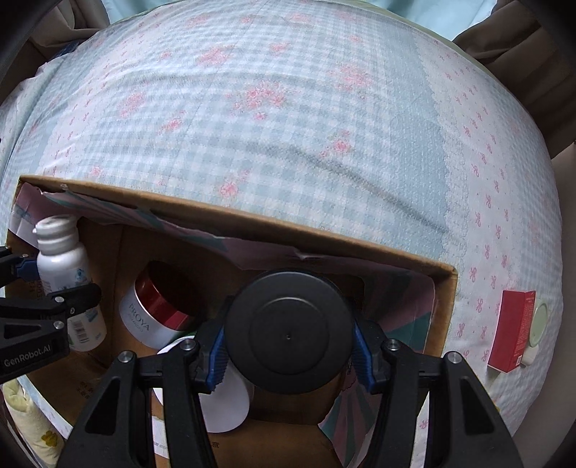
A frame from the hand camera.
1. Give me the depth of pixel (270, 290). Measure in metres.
0.081
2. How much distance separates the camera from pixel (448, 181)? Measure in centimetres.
17.6
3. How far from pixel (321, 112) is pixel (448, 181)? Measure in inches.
5.8
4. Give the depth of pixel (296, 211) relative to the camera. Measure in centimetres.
17.1
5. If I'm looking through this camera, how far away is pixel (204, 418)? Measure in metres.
0.101
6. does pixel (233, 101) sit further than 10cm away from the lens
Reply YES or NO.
YES
